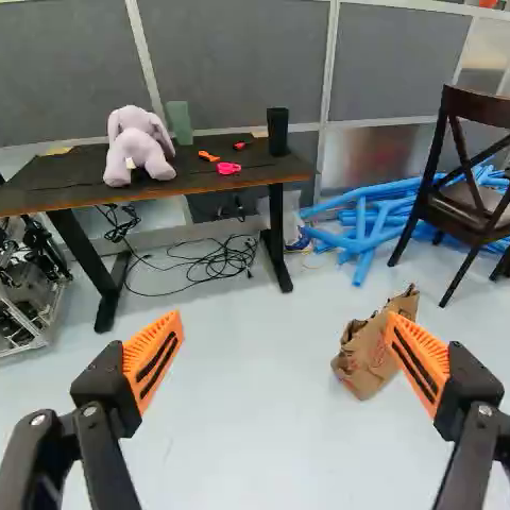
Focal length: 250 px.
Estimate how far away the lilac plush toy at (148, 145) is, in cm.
86.2
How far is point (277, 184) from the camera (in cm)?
115.9
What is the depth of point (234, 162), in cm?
102.0
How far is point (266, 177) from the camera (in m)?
0.918
